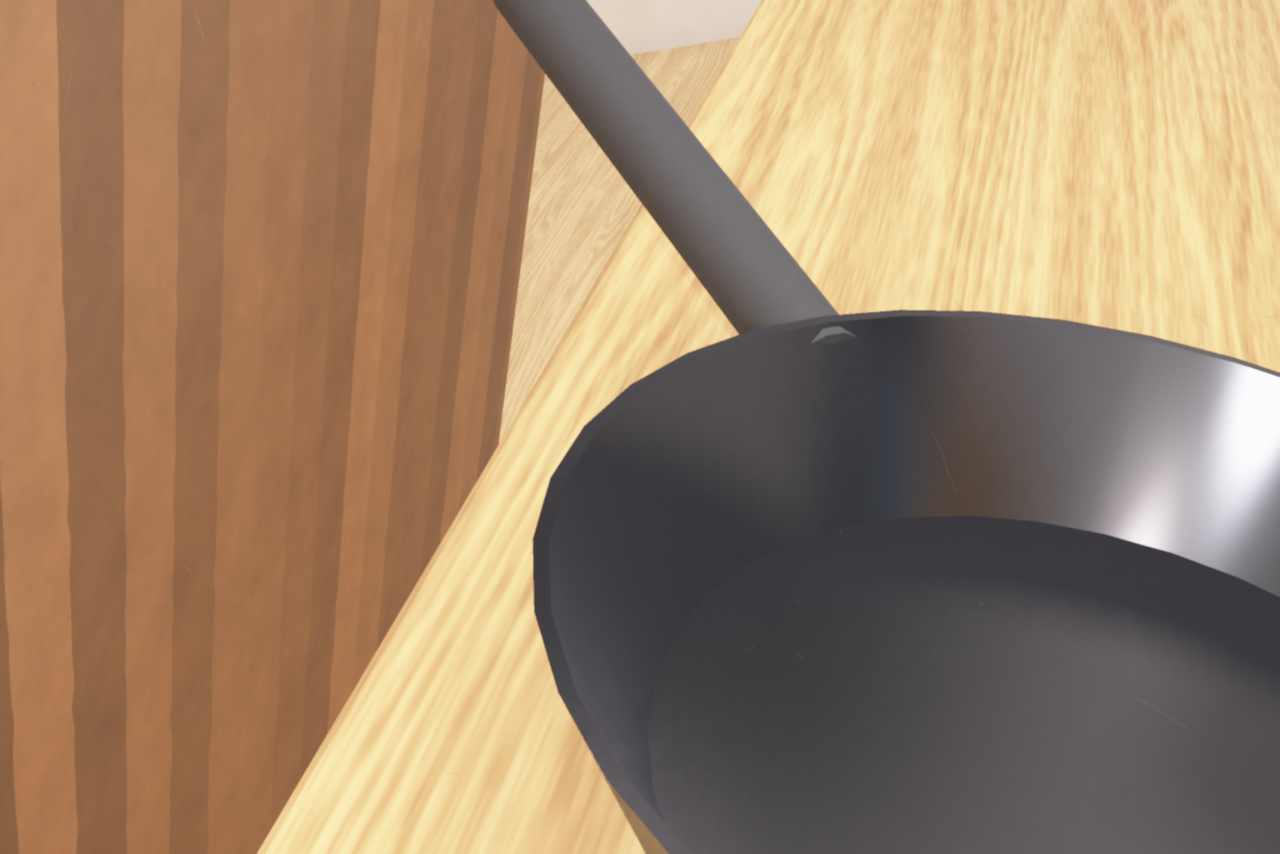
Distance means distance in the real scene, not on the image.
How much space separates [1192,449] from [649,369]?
139 millimetres

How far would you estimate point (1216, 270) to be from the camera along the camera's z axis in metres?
0.580

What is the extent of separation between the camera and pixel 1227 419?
1.383ft

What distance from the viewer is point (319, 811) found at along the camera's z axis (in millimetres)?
316

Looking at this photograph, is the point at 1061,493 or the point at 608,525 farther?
the point at 1061,493

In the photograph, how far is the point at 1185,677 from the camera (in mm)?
382

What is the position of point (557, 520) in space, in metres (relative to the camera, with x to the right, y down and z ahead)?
(-0.015, 0.017, 0.326)

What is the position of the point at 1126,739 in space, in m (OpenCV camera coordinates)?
(0.099, 0.064, 0.361)

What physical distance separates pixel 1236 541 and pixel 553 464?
16.3 centimetres

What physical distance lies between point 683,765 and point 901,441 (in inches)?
4.56

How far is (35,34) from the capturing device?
0.736 metres

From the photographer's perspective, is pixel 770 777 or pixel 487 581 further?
pixel 487 581

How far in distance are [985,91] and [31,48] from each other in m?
0.390

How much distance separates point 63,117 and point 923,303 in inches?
16.94

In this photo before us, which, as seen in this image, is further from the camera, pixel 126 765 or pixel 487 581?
pixel 126 765

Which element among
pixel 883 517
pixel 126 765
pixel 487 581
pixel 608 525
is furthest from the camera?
pixel 126 765

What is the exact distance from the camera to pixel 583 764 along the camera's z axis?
0.337 metres

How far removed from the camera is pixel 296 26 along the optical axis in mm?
1025

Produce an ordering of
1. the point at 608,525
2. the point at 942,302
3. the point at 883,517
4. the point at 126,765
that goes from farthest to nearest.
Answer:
the point at 126,765, the point at 942,302, the point at 883,517, the point at 608,525

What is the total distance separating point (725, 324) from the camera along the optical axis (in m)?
0.498

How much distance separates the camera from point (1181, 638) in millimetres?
394

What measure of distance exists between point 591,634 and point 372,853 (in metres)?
0.055

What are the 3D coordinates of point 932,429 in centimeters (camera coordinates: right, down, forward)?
(6.9, 0.1, 42.0)
